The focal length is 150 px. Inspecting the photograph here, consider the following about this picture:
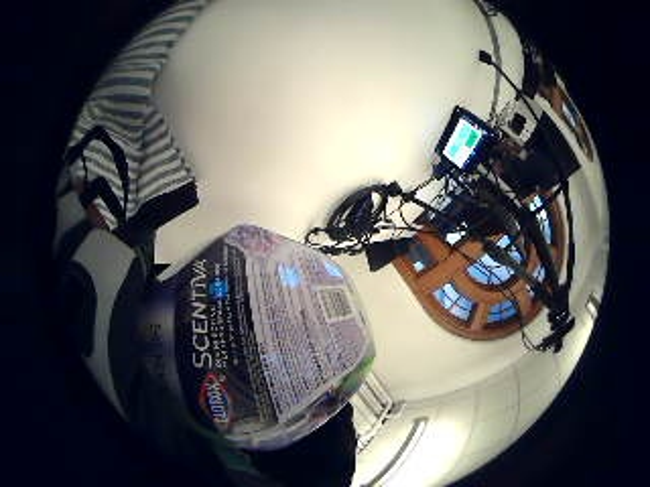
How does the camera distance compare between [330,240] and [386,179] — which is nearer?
[386,179]

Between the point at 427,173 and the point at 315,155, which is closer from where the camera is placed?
the point at 315,155

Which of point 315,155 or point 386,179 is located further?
point 386,179

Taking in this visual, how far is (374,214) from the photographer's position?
1.210 ft

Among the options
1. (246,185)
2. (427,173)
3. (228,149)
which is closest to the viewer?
(228,149)

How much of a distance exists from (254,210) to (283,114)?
11.6 cm

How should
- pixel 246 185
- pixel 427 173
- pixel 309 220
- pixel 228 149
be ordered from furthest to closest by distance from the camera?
pixel 427 173 > pixel 309 220 > pixel 246 185 > pixel 228 149

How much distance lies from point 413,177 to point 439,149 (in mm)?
93

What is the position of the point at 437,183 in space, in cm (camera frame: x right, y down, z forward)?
(37.1, -17.6, 44.3)

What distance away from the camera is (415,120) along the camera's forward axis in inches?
7.22

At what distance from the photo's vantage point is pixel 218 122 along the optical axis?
0.270ft

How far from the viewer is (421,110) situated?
0.555ft

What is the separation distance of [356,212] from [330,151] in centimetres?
12.8

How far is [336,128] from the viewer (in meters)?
0.146

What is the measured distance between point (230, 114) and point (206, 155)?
0.040 meters

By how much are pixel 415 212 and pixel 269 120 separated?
2.049 ft

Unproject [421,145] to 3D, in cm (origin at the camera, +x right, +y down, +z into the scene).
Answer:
(17.7, -17.4, 24.1)

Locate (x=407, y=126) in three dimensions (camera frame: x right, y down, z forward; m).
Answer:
(0.119, -0.166, 0.188)

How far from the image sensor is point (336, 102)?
0.119 metres

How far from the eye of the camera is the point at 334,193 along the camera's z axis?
240mm

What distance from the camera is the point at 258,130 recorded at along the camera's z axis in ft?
0.355

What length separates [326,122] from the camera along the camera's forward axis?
0.134m

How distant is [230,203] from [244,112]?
9.9 centimetres
